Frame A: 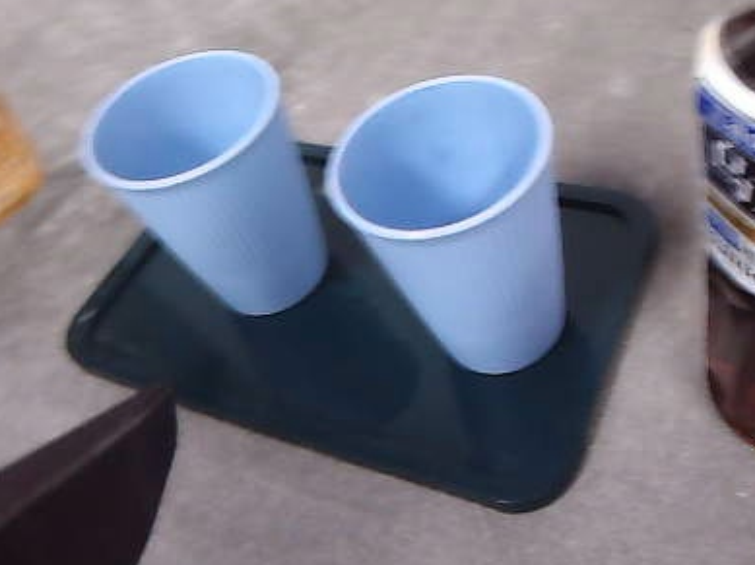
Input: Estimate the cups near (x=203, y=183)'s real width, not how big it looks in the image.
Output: 75mm
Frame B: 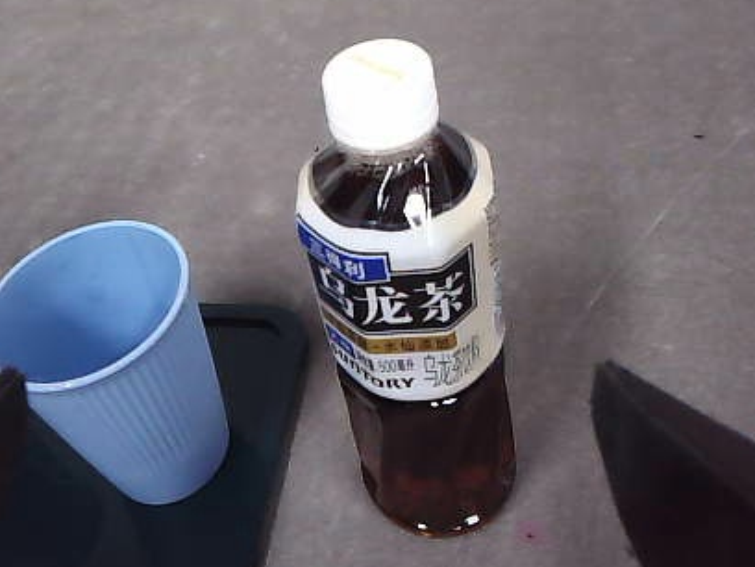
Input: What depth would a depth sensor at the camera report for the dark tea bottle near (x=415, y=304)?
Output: 237mm
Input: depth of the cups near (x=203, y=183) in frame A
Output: 342mm
